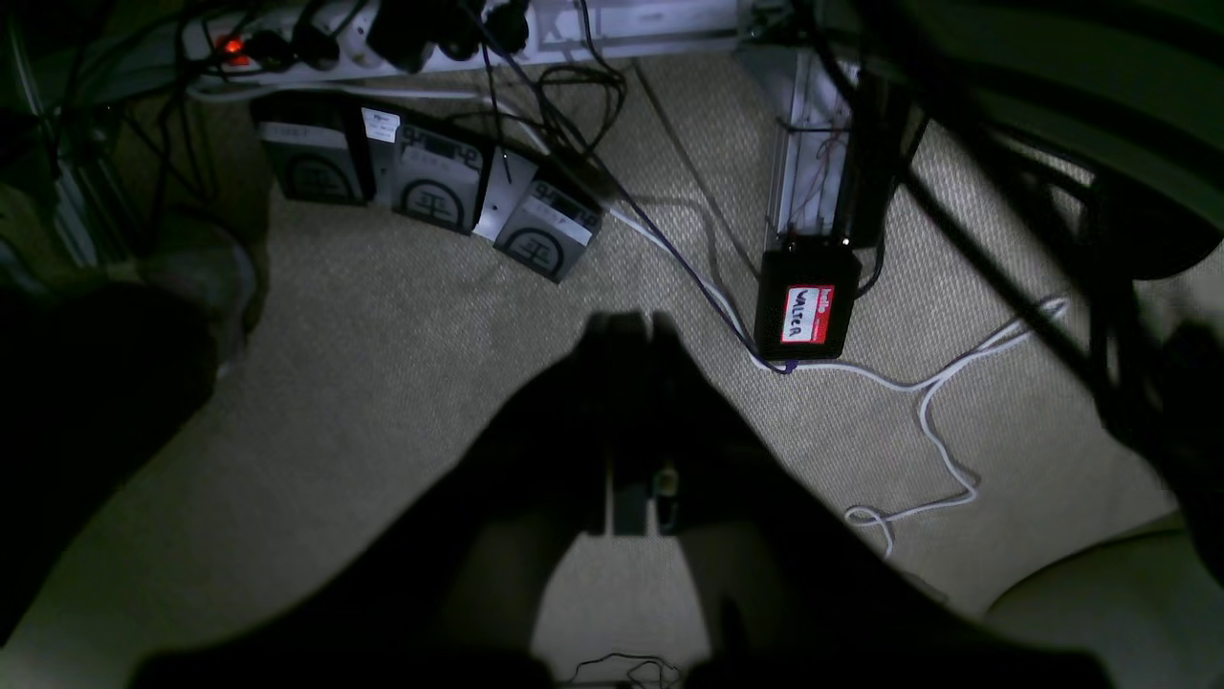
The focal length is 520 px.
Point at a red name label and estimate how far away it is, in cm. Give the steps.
Pixel: (806, 306)
Endpoints: (804, 343), (810, 285)
Span in the image = sqrt((810 - 804)**2 + (343 - 285)**2) = 58 px
Actual span ~ 7.0 cm
Distance = focal length * actual span / span in the image = 520 * 7.0 / 58 = 62.8 cm
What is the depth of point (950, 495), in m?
0.90
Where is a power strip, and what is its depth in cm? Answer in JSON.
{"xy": [358, 38], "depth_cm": 43.8}
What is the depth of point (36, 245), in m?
0.63
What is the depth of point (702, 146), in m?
0.58
